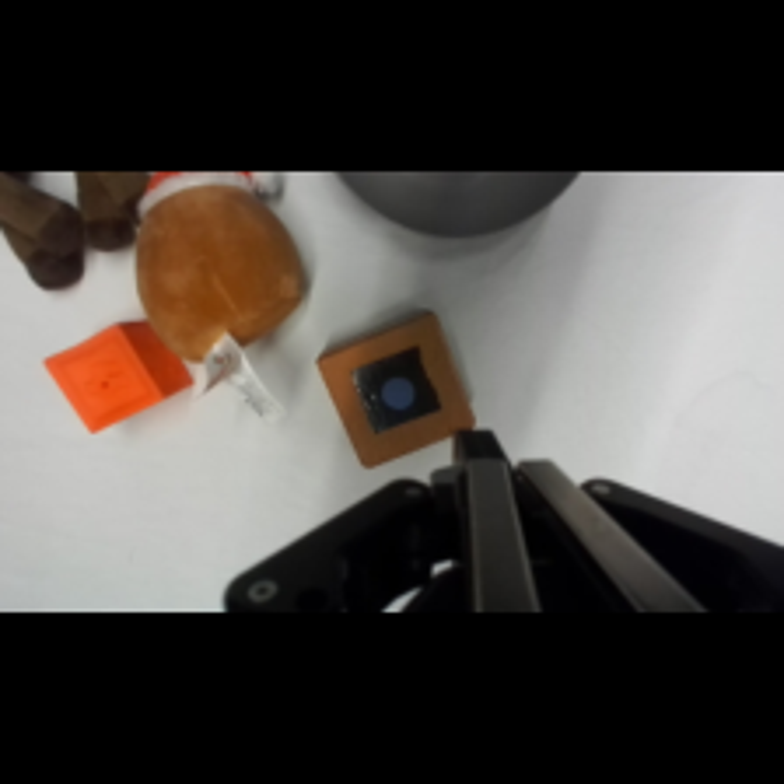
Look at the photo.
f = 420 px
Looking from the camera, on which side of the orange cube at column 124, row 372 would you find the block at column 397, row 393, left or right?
Right
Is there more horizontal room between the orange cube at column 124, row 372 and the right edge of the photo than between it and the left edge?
Yes
